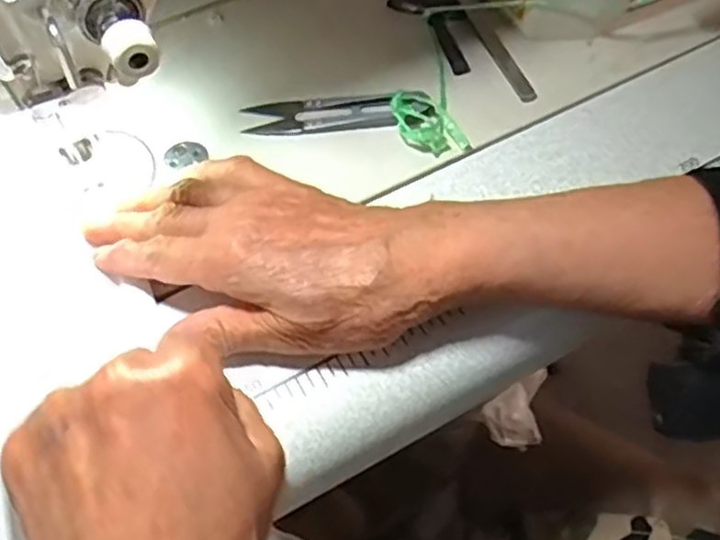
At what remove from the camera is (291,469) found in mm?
297

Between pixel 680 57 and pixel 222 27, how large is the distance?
0.264m

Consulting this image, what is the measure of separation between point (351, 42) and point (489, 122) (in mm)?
98

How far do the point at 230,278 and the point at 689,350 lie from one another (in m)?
0.201

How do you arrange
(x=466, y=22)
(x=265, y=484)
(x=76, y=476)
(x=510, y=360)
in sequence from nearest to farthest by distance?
(x=76, y=476) < (x=265, y=484) < (x=510, y=360) < (x=466, y=22)

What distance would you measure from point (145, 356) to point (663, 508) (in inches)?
15.06

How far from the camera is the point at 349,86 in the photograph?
396 mm

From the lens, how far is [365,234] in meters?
0.295

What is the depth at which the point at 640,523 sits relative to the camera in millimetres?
467

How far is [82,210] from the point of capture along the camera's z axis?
0.346 m

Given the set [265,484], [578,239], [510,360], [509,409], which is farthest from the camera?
[509,409]

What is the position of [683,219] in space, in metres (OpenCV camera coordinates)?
(0.132, -0.020, 0.290)

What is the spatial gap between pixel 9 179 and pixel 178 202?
0.092m

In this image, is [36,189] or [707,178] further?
[36,189]

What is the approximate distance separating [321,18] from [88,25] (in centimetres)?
20.3

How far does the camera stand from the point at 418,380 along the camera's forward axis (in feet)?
1.029

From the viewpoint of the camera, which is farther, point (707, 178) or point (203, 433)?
point (707, 178)

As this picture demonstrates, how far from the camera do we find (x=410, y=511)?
824mm

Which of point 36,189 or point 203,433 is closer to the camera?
point 203,433

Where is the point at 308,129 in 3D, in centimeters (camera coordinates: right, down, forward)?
(-2.8, -7.5, 37.9)

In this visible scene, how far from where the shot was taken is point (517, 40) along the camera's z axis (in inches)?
15.99

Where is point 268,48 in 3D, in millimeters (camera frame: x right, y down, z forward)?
(-54, -131, 419)

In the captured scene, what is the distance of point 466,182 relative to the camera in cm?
36.3
